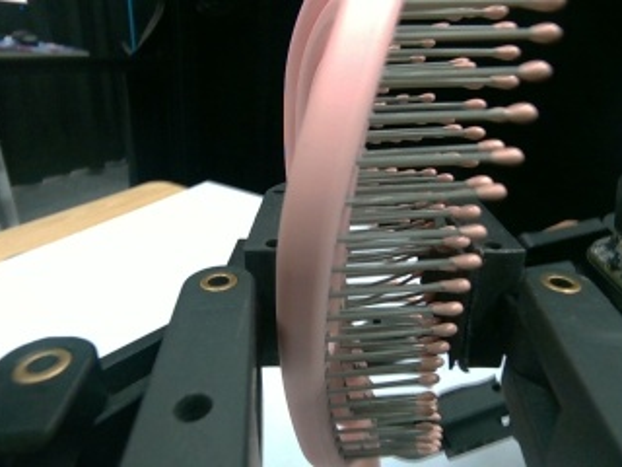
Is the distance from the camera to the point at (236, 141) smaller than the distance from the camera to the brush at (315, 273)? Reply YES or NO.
NO.
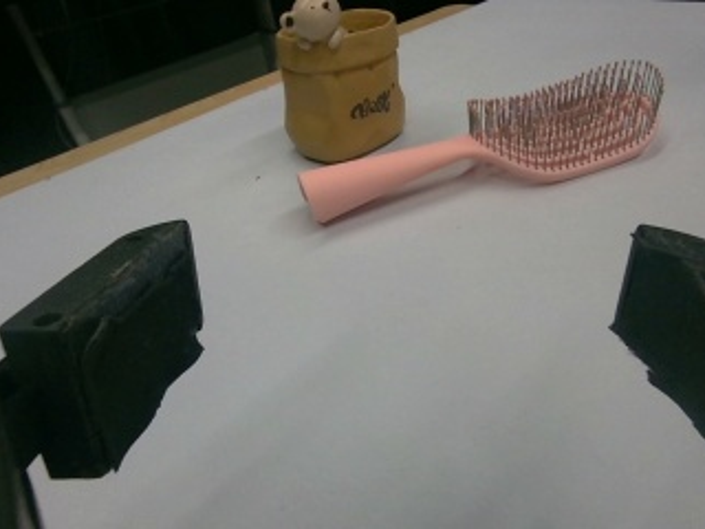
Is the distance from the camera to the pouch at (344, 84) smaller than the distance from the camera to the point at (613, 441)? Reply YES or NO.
NO.
